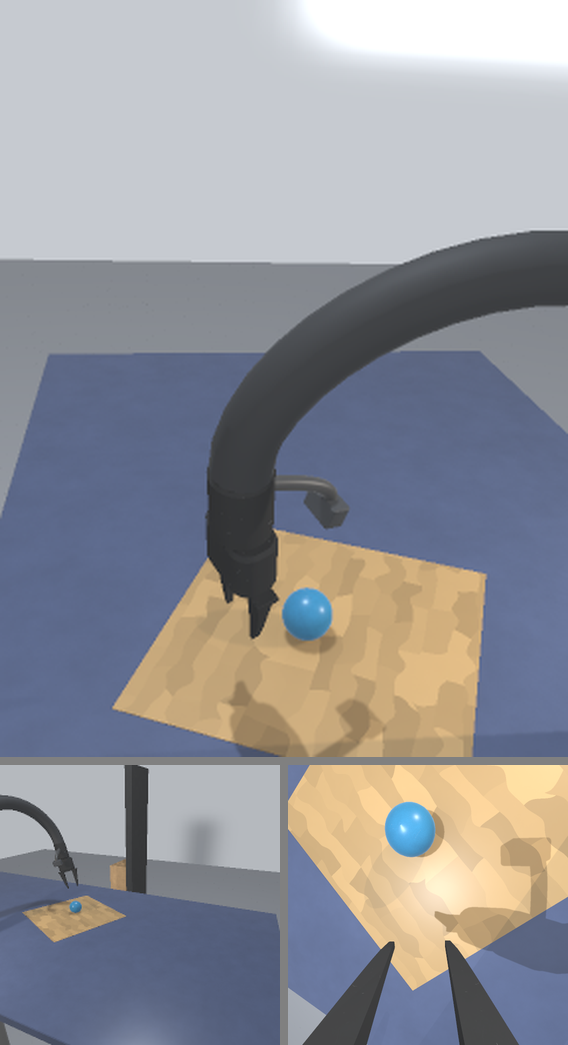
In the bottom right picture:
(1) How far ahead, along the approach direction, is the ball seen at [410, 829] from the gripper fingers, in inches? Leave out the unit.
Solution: 2.3
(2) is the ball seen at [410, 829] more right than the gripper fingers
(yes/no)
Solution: No
